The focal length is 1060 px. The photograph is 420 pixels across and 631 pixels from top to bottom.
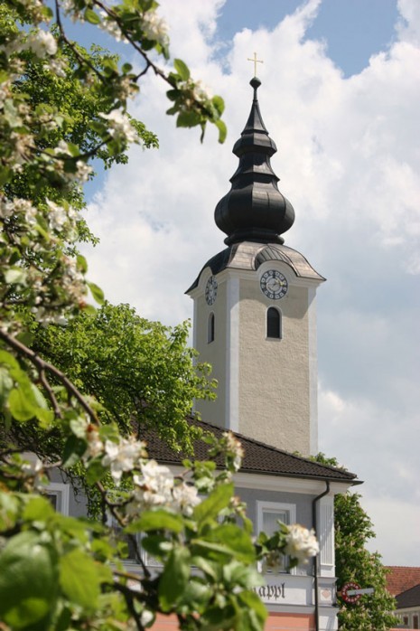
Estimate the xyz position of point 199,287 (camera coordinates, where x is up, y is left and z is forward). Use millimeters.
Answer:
(1538, 605, 58969)

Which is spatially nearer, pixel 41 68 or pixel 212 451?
pixel 212 451

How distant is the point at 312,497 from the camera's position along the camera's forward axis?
85.4 feet

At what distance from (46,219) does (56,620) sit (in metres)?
2.69

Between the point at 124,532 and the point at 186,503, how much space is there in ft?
1.90

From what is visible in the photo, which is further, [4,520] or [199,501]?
[199,501]

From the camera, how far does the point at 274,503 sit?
2555 cm

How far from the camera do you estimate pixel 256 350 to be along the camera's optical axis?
5459 centimetres

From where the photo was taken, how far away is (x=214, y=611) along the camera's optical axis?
2842mm

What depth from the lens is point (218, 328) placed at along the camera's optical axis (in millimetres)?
56375

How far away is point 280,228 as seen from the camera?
58.1 metres

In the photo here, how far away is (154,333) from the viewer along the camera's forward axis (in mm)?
16625

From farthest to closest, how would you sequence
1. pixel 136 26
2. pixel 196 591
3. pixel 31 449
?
pixel 31 449, pixel 136 26, pixel 196 591

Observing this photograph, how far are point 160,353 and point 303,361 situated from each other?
39712 millimetres

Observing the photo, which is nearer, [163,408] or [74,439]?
[74,439]

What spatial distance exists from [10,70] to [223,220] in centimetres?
5422

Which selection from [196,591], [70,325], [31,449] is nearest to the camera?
[196,591]

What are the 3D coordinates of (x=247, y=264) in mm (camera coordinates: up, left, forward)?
(2679, -1944, 55469)

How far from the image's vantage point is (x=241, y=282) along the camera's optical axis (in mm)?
55281

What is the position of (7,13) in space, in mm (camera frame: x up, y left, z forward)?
(4468, 2992, 15625)

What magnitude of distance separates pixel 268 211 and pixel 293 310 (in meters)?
5.77

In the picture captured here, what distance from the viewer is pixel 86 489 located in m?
14.5

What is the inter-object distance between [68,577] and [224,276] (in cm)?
5351
